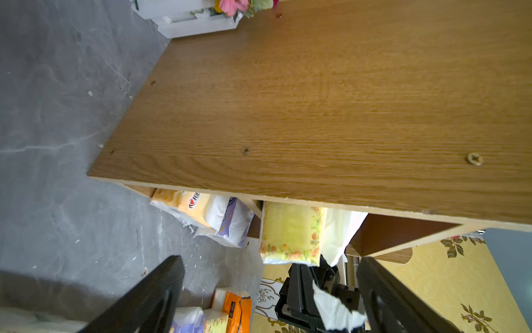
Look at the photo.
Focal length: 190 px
my fingertips and the cream pack located at (x=184, y=205), less than 320 mm apart? Answer yes or no.
Yes
Tell me how much farther the gripper must advance to line up with the lavender-blue pack located at (x=232, y=219). Measure in mm.
181 mm
Find the left/right offset of the lavender-blue pack located at (x=232, y=219) relative to the tips of the gripper. Measure in mm.
59 mm to the left
